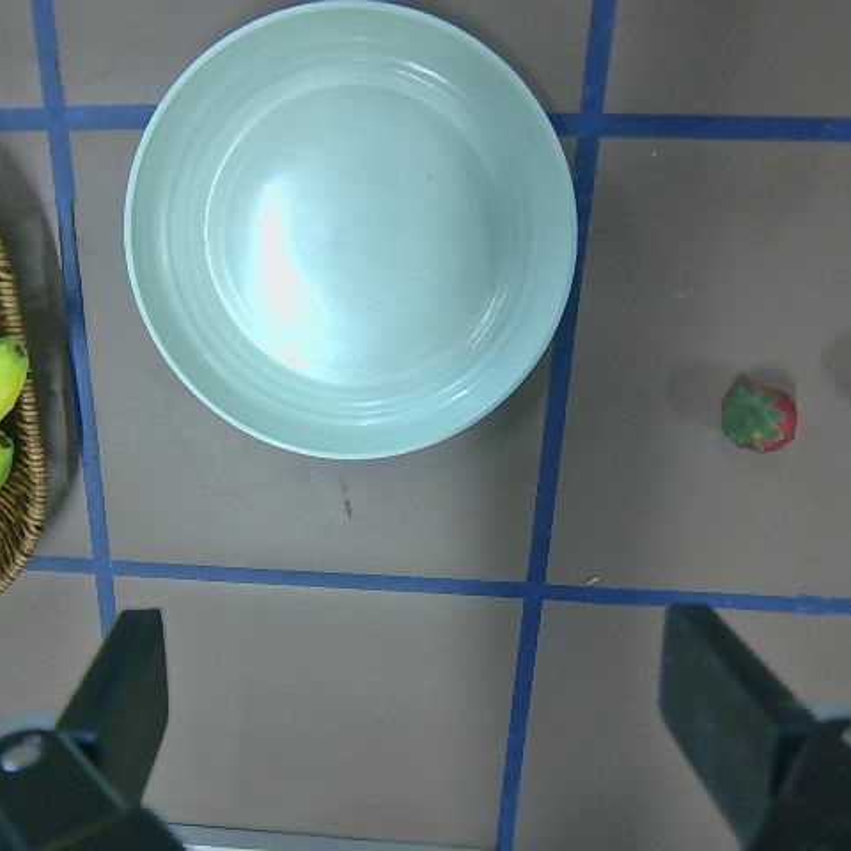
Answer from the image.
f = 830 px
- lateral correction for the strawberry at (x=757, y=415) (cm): right 17
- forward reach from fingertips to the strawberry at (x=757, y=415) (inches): 9
